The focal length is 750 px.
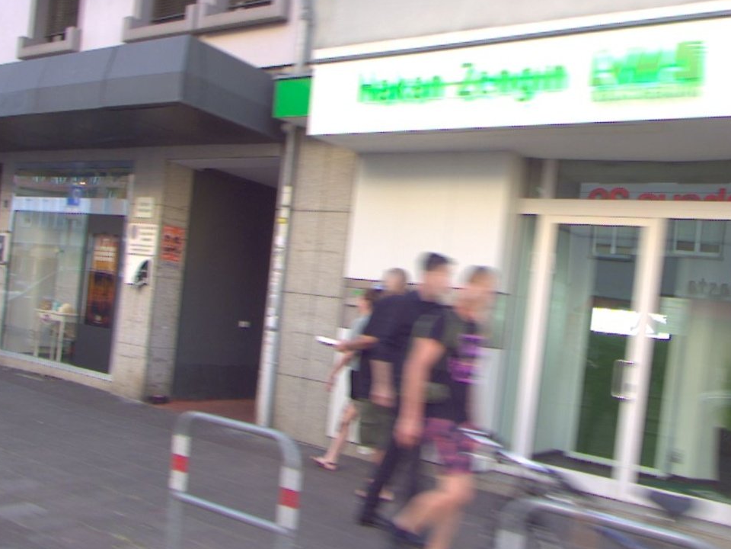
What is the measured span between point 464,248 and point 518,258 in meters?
0.55

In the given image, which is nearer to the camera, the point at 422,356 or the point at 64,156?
the point at 422,356

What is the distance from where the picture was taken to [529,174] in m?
7.13

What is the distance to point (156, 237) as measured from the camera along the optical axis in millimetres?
9942

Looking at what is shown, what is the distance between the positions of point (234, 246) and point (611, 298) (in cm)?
539

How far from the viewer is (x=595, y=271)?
26.4 ft

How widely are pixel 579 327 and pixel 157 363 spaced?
5342 millimetres

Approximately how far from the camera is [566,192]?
7995 mm

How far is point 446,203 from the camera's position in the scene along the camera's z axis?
728 centimetres

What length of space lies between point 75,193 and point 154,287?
556cm

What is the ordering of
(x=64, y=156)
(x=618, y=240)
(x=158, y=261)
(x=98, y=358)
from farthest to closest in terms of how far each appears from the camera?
1. (x=64, y=156)
2. (x=98, y=358)
3. (x=158, y=261)
4. (x=618, y=240)

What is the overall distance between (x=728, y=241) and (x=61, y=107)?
7107 millimetres

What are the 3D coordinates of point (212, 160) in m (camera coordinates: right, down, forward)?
(-1.79, -1.29, 9.44)

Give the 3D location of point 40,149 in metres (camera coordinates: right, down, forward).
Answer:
(-4.60, -1.69, 11.64)

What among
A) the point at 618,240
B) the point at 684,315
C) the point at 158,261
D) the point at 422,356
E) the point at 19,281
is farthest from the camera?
the point at 19,281

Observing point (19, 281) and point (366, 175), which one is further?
point (19, 281)

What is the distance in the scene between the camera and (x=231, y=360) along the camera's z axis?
10910mm

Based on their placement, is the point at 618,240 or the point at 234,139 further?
the point at 234,139

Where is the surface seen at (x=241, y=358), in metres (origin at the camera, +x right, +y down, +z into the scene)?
(-1.75, 1.17, 11.00)

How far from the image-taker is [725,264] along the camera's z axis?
7.36 metres

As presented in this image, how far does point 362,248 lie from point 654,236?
116 inches

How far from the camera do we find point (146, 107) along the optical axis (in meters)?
7.95

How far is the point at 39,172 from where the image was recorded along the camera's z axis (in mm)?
12500
